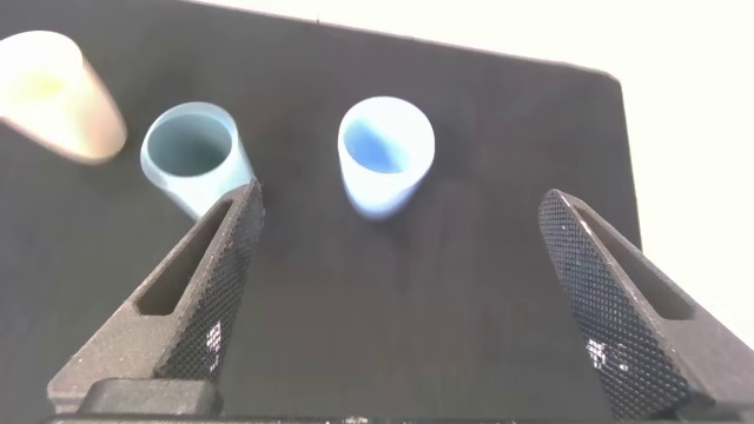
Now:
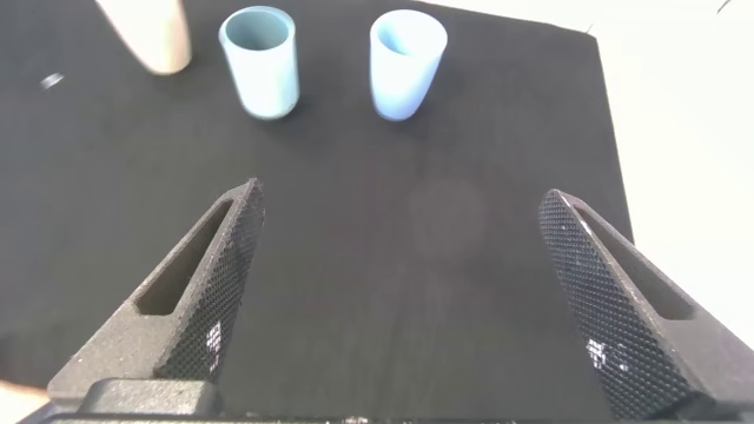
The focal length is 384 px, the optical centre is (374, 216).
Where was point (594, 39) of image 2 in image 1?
[617, 82]
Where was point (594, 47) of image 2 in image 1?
[617, 93]
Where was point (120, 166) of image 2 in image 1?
[39, 300]
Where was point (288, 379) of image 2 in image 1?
out of view
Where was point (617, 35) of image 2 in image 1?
[644, 74]
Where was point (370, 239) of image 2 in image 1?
[343, 388]
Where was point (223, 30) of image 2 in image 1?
[142, 146]
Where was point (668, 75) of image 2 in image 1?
[704, 129]
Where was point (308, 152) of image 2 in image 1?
[268, 267]
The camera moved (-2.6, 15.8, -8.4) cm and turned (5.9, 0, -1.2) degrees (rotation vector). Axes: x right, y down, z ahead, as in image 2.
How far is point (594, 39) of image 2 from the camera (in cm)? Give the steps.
Same point in image 1: (617, 82)
Lens distortion: small
With the camera's turn undone = (617, 82) rotated by (-5.9, 0, 1.2) degrees = (612, 130)
Parallax in y = 130 - 39 = 91 px
Pixels from centre = 130 - 216 = -86 px
Depth = (focal length · move down - pixels from centre · move ahead) / parallax = (384 · 15.8 - (-86) · (-8.4)) / 91 = (6067.2 - 722.4) / 91 = 5344.8 / 91 = 58.7 cm
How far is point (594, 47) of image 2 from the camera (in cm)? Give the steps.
Same point in image 1: (617, 93)
Lens distortion: small
With the camera's turn undone = (617, 93) rotated by (-5.9, 0, 1.2) degrees = (613, 140)
Parallax in y = 140 - 47 = 93 px
Pixels from centre = 140 - 216 = -76 px
Depth = (focal length · move down - pixels from centre · move ahead) / parallax = (384 · 15.8 - (-76) · (-8.4)) / 93 = (6067.2 - 638.4) / 93 = 5428.8 / 93 = 58.4 cm
